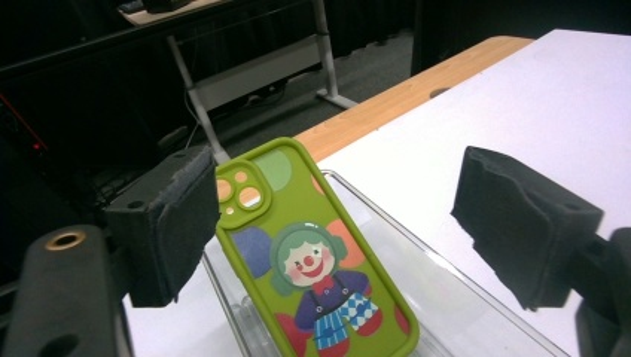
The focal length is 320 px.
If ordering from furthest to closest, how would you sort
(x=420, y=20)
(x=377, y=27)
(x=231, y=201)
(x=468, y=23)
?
(x=377, y=27), (x=420, y=20), (x=468, y=23), (x=231, y=201)

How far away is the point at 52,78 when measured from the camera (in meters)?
1.299

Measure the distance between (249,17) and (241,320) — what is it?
181.4 cm

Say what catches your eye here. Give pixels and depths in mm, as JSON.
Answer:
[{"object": "tray", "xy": [447, 313], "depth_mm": 206}, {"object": "phone", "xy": [313, 261], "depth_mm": 190}]

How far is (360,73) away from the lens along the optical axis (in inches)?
84.68

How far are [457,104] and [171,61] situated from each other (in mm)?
1340

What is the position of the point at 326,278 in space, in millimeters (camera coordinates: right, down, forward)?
(7, 58, 187)

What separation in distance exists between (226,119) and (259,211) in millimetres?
1896

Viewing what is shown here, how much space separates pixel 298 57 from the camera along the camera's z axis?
5.810 ft

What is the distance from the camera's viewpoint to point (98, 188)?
1636 millimetres

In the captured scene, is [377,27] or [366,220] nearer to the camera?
[366,220]

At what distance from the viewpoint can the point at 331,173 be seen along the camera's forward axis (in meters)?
0.338

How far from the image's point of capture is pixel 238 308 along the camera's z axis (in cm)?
23.4

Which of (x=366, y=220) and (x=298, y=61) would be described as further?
(x=298, y=61)

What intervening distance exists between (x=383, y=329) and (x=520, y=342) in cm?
8.1

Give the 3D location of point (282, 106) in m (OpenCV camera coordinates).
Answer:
(-0.205, -0.446, 1.990)

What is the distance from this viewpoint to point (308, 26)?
1846 millimetres

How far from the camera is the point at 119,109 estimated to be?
4.371 ft
